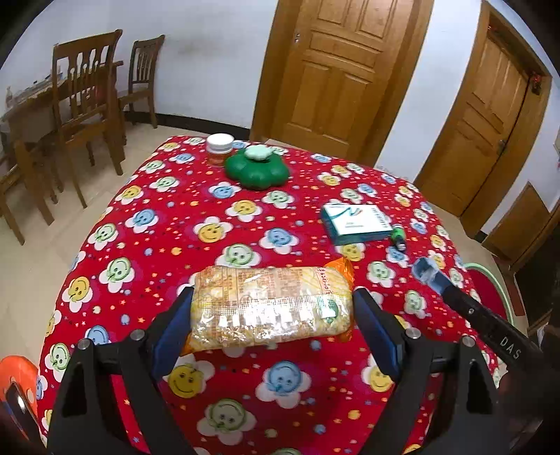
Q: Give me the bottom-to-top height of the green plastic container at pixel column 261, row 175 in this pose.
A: about 0.9 inches
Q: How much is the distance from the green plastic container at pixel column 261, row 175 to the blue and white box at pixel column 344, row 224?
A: about 5.0 inches
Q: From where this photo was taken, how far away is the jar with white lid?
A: about 11.4 inches
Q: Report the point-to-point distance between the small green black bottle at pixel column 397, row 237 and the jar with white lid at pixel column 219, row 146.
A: about 11.1 inches
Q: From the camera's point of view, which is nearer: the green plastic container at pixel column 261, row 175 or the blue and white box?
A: the blue and white box
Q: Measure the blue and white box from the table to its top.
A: about 0.8 inches
